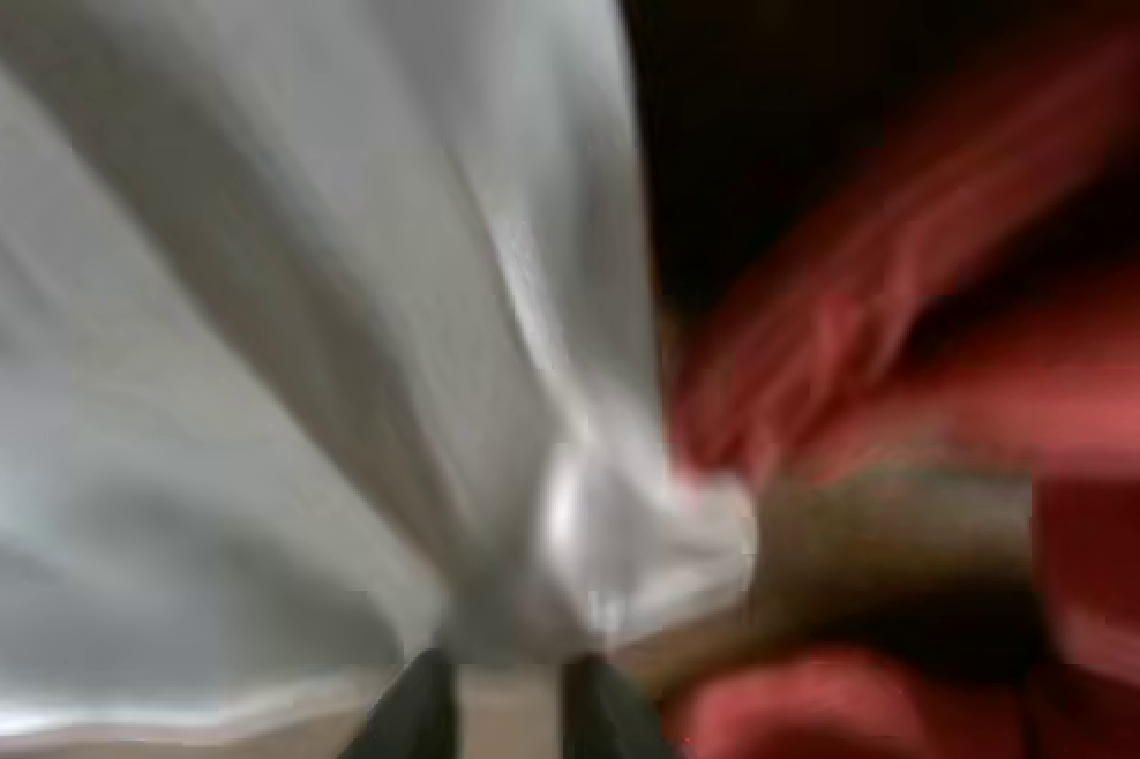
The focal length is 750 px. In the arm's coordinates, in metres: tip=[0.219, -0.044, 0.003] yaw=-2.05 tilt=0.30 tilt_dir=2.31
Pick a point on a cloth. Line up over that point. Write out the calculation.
Cloth: at (585, 543)
Going straight down, the gripper lands at: (521, 564)
Error right in the picture ≈ 0.008 m
Error up in the picture ≈ 0.005 m
Picture right, in the arm's axes = (cos(yaw), sin(yaw)) = (cos(-2.05), sin(-2.05)) = (-0.461, -0.887)
Picture up, in the arm's axes = (-sin(yaw), cos(yaw)) = (0.887, -0.461)
Move = error right * picture right + error up * picture up = 0.008 * (-0.461, -0.887) + 0.005 * (0.887, -0.461) = (0.001, -0.009) m
New position = tip + move = (0.219, -0.044) + (0.001, -0.009) = (0.220, -0.053) m
Length of the move = sqrt(0.001^2 + (-0.009)^2) = 0.009 m
Lined up before moving (within 0.02 m)? 0.009 < 0.02, so yes
